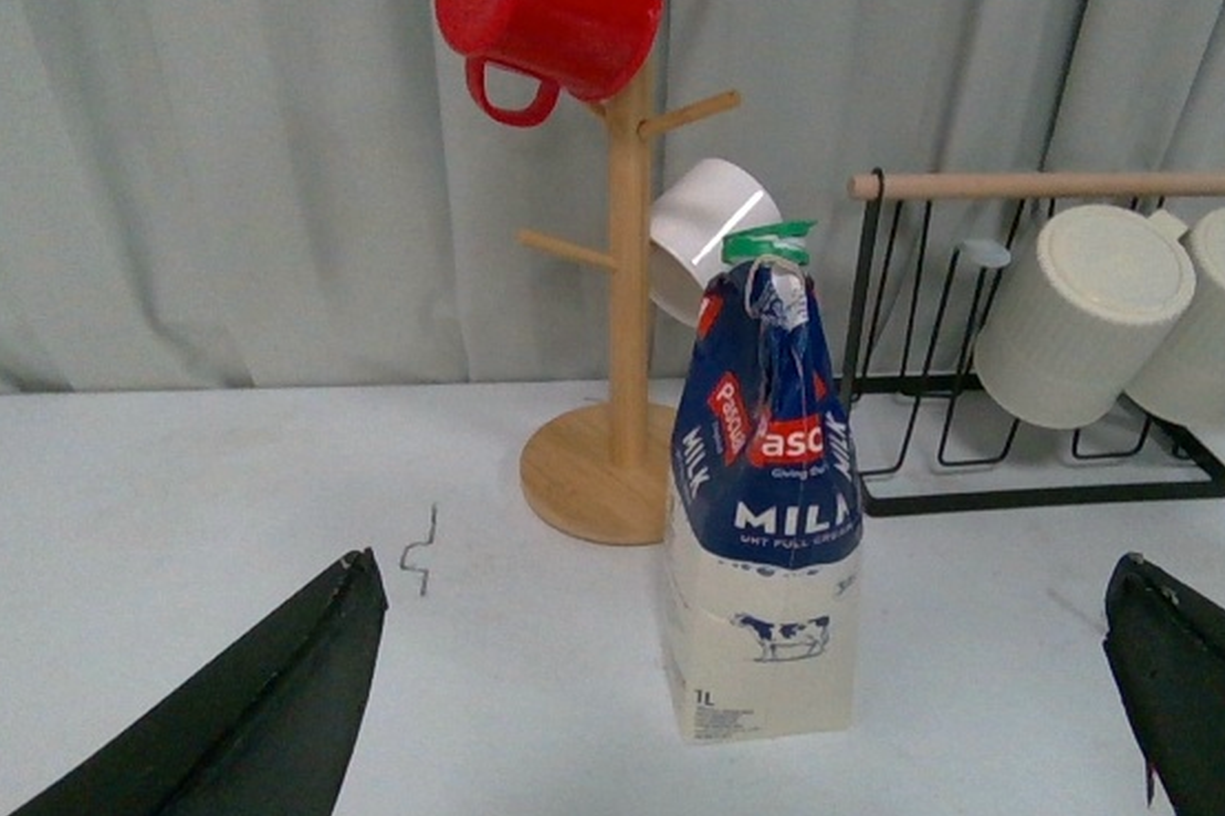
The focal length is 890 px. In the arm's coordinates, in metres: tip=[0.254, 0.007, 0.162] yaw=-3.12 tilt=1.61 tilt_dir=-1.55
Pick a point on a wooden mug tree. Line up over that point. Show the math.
Wooden mug tree: at (595, 461)
Going straight down, the gripper lands: below the image
Error right in the image ≈ -0.030 m
Error up in the image ≈ 0.357 m
Image right, in the arm's axes = (cos(yaw), sin(yaw)) = (cos(-3.12), sin(-3.12)) = (-1.000, -0.022)
Image up, in the arm's axes = (-sin(yaw), cos(yaw)) = (0.022, -1.000)
Move = error right × image right + error up × image up = -0.030 × (-1.000, -0.022) + 0.357 × (0.022, -1.000) = (0.038, -0.356) m
Goal = tip + move = (0.254, 0.007) + (0.038, -0.356) = (0.292, -0.349) m
Distance to move = √(0.038² + (-0.356)²) = 0.358 m
Lined up before the move (within 0.02 m)? 0.358 ≥ 0.02, so no
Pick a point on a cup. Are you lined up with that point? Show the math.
Cup: at (1086, 304)
Going straight down, the gripper lands: below the image
Error right in the image ≈ 0.199 m
Error up in the image ≈ 0.297 m
Image right, in the arm's axes = (cos(yaw), sin(yaw)) = (cos(-3.12), sin(-3.12)) = (-1.000, -0.022)
Image up, in the arm's axes = (-sin(yaw), cos(yaw)) = (0.022, -1.000)
Move = error right × image right + error up × image up = 0.199 × (-1.000, -0.022) + 0.297 × (0.022, -1.000) = (-0.192, -0.301) m
Goal = tip + move = (0.254, 0.007) + (-0.192, -0.301) = (0.062, -0.294) m
Distance to move = √((-0.192)² + (-0.301)²) = 0.357 m
Lined up (within 0.02 m)? 0.357 ≥ 0.02, so no
